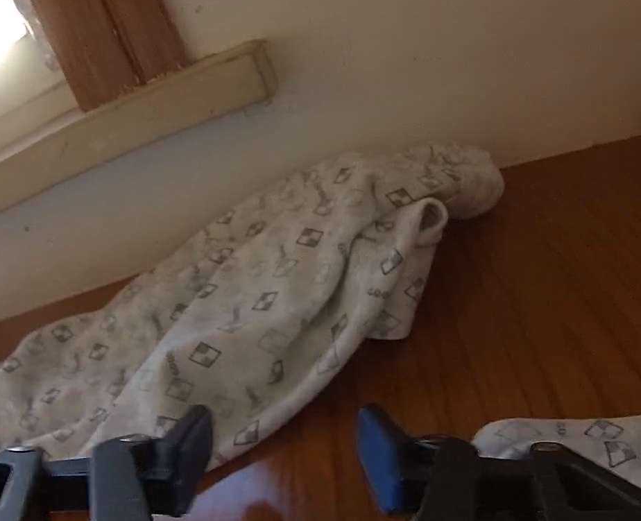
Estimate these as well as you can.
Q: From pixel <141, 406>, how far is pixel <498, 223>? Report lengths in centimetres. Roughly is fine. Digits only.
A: 19
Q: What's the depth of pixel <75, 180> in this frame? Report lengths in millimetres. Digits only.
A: 308
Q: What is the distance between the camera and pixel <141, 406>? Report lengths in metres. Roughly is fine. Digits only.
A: 0.15
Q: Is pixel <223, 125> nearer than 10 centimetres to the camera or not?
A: no
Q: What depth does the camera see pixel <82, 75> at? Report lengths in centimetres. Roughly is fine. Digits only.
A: 26
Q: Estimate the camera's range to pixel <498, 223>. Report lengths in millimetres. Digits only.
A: 248
